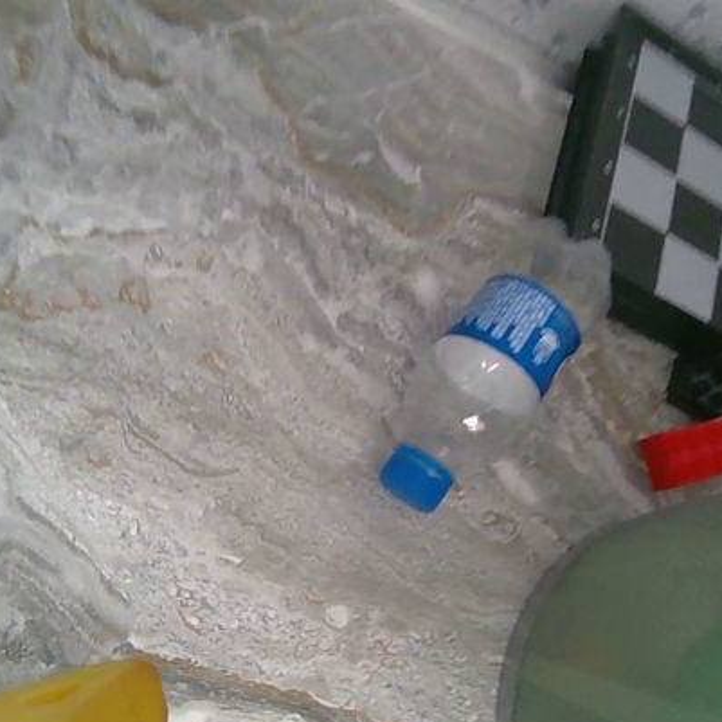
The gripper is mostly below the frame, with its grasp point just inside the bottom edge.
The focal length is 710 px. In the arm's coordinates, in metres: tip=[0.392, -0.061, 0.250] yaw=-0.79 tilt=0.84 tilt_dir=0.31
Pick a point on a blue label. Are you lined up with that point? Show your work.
Blue label: at (515, 315)
Where the gripper would land if lowered vertically: (220, 653)
Gap right in the image ≈ 0.109 m
Gap up in the image ≈ 0.148 m
Image right, in the arm's axes = (cos(yaw), sin(yaw)) = (cos(-0.79), sin(-0.79)) = (0.704, -0.710)
Image up, in the arm's axes = (-sin(yaw), cos(yaw)) = (0.710, 0.704)
Move = gap right * image right + gap up * image up = 0.109 * (0.704, -0.710) + 0.148 * (0.710, 0.704) = (0.182, 0.027) m
Target = tip + move = (0.392, -0.061) + (0.182, 0.027) = (0.574, -0.034) m
Length of the move = sqrt(0.182^2 + 0.027^2) = 0.184 m
Lined up (within 0.02 m)? 0.184 >= 0.02, so no
